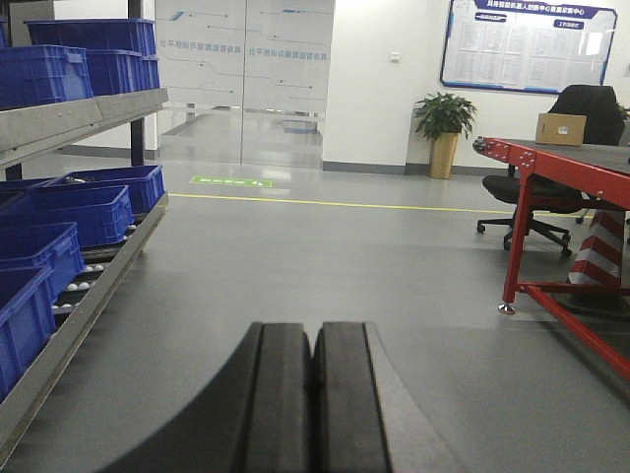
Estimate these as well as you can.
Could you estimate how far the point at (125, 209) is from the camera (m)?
2.01 m
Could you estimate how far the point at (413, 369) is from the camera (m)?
1.77 m
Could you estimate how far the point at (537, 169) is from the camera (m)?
2.08 m
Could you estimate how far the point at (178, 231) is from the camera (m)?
3.07 m
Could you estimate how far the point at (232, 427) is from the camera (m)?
0.08 m
